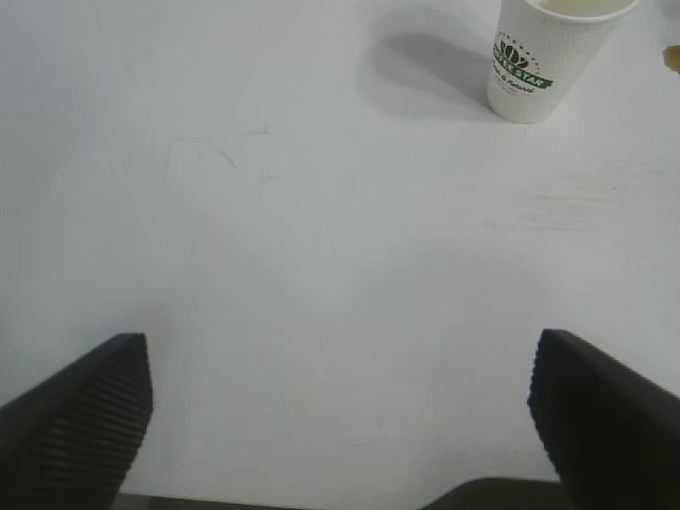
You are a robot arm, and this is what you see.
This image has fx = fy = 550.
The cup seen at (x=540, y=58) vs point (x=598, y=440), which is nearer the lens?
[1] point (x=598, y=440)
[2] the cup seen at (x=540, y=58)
[1] point (x=598, y=440)
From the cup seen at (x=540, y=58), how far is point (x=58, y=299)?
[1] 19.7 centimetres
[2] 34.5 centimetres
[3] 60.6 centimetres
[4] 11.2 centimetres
[2] 34.5 centimetres
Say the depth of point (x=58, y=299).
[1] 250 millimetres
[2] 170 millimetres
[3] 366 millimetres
[3] 366 millimetres
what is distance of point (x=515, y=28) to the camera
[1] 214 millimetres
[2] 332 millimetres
[2] 332 millimetres
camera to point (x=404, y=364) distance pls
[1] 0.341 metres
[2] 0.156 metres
[1] 0.341 metres
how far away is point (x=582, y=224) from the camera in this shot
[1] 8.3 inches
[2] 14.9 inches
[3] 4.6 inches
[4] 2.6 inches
[2] 14.9 inches
